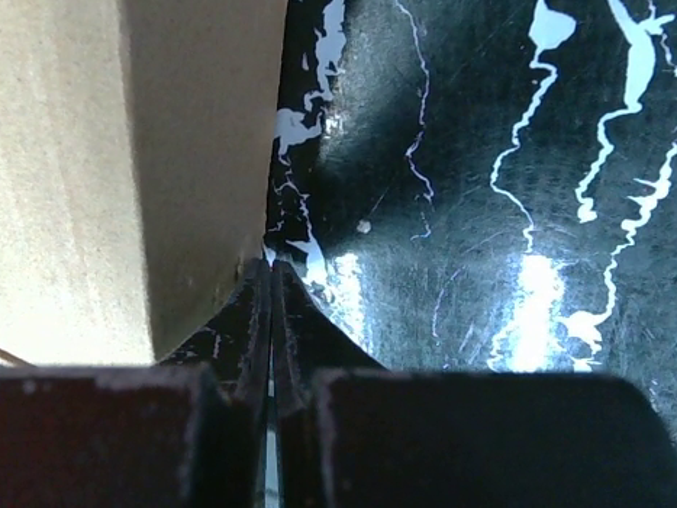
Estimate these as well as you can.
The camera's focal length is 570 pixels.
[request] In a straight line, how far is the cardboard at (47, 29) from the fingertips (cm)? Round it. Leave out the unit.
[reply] 9
